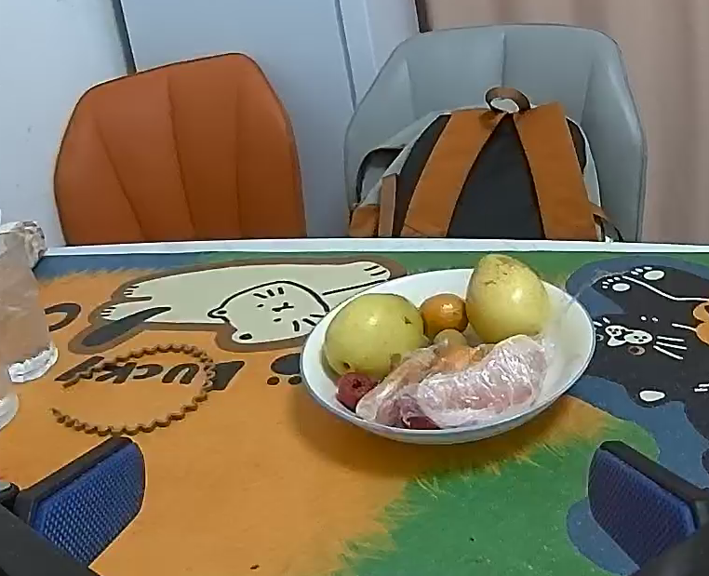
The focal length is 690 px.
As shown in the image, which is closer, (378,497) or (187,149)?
(378,497)

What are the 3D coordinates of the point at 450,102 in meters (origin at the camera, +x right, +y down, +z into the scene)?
(0.151, -0.291, 1.059)

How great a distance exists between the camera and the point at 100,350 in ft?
2.067

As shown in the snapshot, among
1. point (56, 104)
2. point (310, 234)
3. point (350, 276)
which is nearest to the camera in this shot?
point (350, 276)

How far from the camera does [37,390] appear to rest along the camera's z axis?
1.903ft

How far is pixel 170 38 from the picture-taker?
1340mm

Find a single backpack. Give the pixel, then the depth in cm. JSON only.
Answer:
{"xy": [484, 176], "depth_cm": 93.0}

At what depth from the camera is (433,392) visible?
42.0 cm

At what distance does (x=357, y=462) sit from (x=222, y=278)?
344 millimetres

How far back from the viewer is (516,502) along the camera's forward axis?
15.26 inches

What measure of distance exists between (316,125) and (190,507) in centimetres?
102.9

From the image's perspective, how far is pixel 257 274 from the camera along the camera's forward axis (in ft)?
2.371

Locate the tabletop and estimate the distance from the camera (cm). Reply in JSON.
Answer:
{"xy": [270, 502], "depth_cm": 42.2}

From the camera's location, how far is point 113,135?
1.281 m

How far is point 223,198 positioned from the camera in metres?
1.321

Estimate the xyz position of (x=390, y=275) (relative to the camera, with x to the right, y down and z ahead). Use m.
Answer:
(0.035, -0.012, 0.674)

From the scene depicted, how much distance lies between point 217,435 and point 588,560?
27.5 centimetres

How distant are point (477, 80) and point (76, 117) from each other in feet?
2.542

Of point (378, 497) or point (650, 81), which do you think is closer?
point (378, 497)
